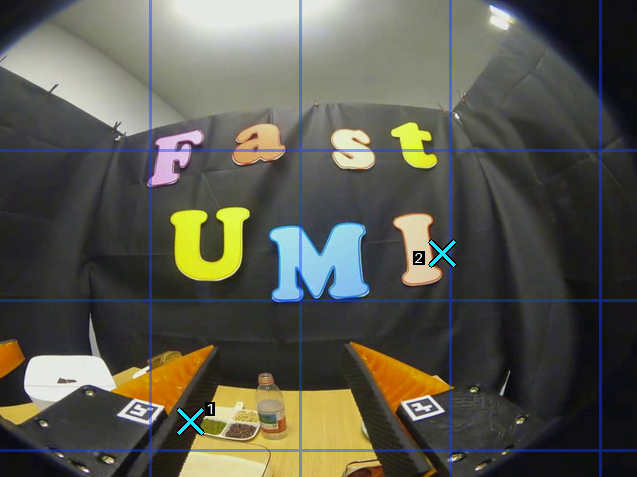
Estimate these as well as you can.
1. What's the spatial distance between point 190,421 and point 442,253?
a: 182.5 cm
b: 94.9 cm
b
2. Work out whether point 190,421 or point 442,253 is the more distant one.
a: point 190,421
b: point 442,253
b
